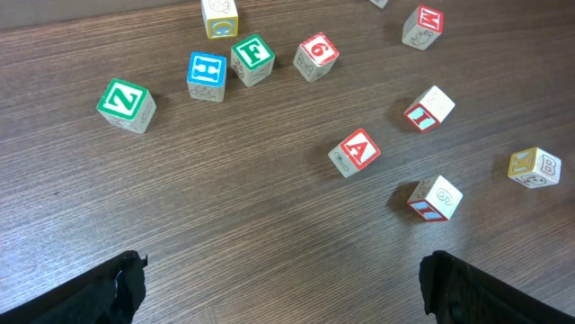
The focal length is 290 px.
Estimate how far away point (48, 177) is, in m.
0.23
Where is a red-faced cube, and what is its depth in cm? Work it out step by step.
Location: (316, 54)
Endpoints: (298, 70), (331, 44)
Size in pixels = √((331 - 298)² + (70 - 44)²) = 42 px
True size ≈ 4.0 cm
Depth = focal length × true size / size in pixels = 290 × 4.0 / 42 = 27.6 cm
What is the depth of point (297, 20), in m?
0.32
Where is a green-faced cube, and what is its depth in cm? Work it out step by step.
Location: (252, 54)
Endpoints: (239, 42), (265, 76)
Size in pixels = √((265 - 239)² + (76 - 42)²) = 43 px
True size ≈ 3.7 cm
Depth = focal length × true size / size in pixels = 290 × 3.7 / 43 = 25.0 cm
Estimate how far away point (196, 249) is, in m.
0.24
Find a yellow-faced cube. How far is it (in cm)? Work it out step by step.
Location: (534, 170)
Endpoints: (526, 185), (544, 151)
Size in pixels = √((544 - 526)² + (185 - 151)²) = 38 px
True size ≈ 3.9 cm
Depth = focal length × true size / size in pixels = 290 × 3.9 / 38 = 29.8 cm
